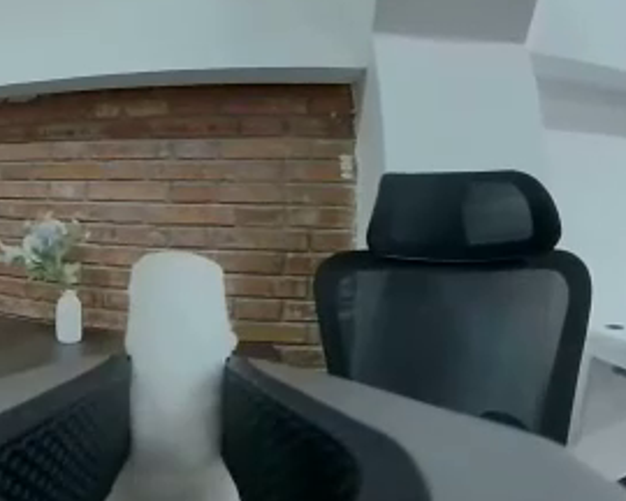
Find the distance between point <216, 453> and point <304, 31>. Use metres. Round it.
approx 0.82 metres
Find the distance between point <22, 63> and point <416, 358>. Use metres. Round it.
approx 1.10 metres
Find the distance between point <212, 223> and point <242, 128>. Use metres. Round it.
approx 0.25 metres
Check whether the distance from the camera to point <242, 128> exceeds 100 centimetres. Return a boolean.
False
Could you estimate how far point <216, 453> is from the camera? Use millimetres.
Its depth is about 108 millimetres.
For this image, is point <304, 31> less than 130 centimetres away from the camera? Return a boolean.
True
